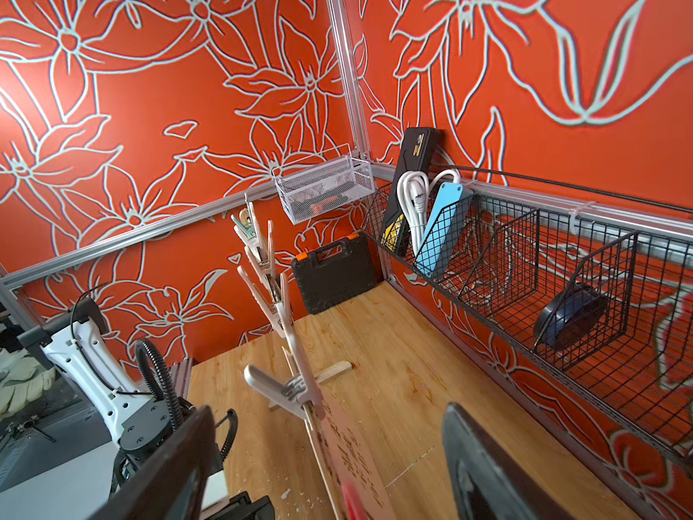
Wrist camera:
Distance of pixel x=570, y=210 from the lens? Answer in millimetres. Answer in JSON.
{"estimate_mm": 374}
How far would I have to move to get from pixel x=15, y=30 to pixel x=479, y=360 in a straight line? Answer in millimetres. Answer in JSON.
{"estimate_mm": 1234}
Range to pixel x=279, y=141? Answer in millimetres. Answer in JSON.
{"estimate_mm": 831}
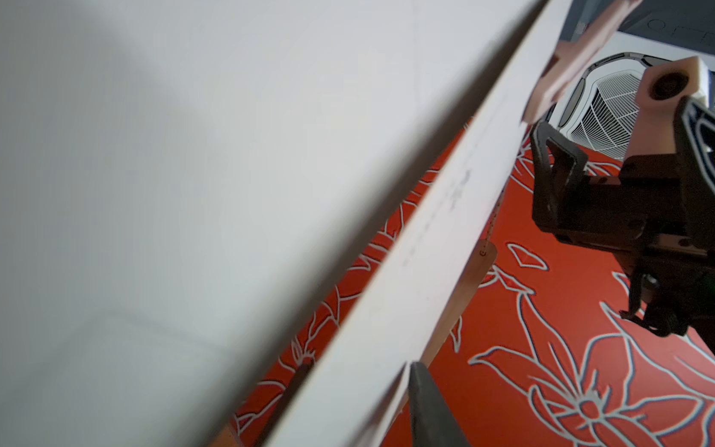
Distance of pixel x=450, y=436 from the lens? Answer in millimetres. Answer in JSON.
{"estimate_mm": 66}
How far would I have to move to get from pixel x=450, y=436 to pixel x=697, y=275 in a straight line? Answer in millimetres. Answer in JSON.
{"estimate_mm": 225}
Range to pixel x=505, y=314? Answer in millimetres. Answer in JSON.
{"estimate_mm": 586}
